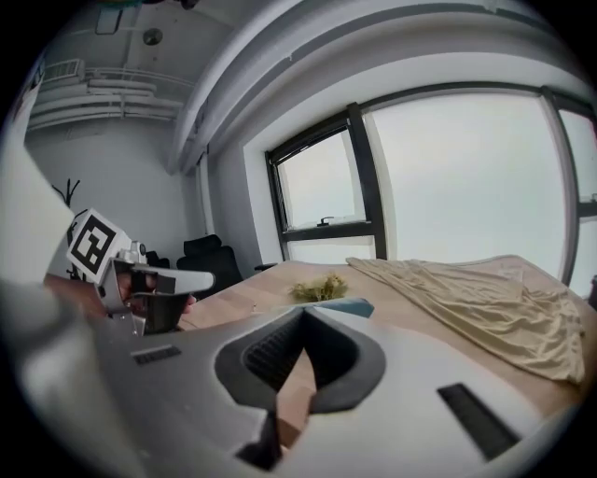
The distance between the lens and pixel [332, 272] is 50.3 cm.
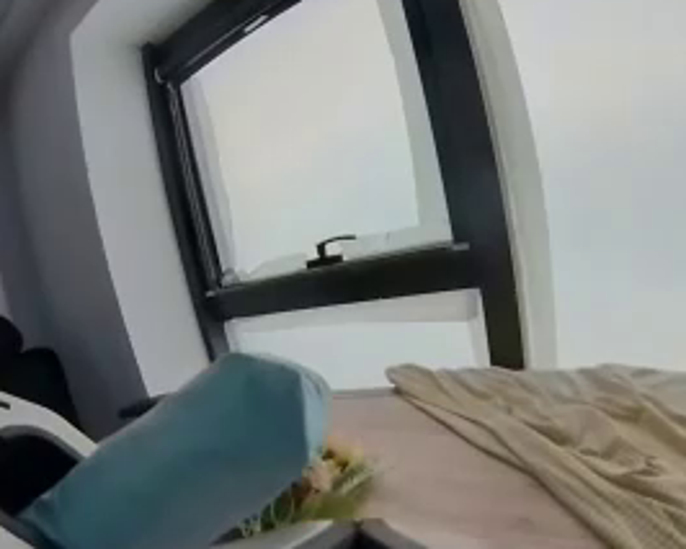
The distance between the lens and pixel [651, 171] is 66.9 cm.
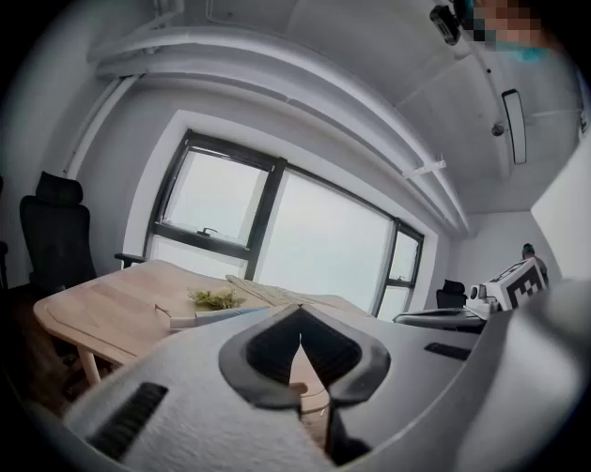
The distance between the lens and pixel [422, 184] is 116.6 cm.
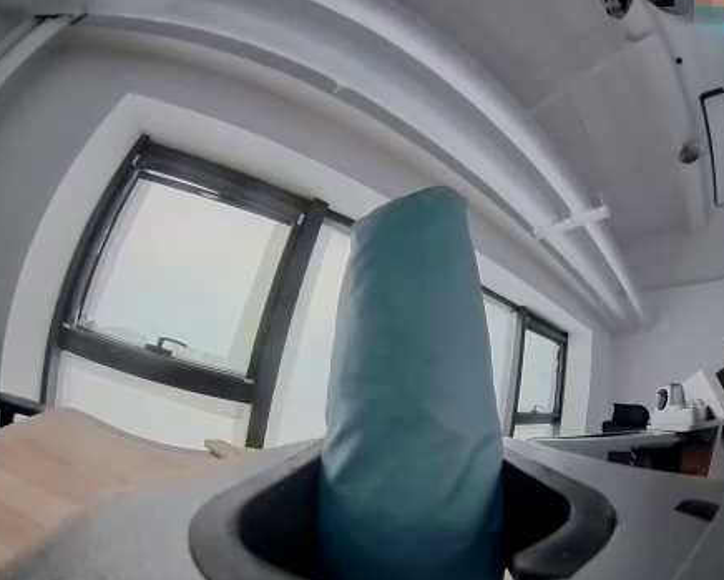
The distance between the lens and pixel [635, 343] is 194.7 cm.
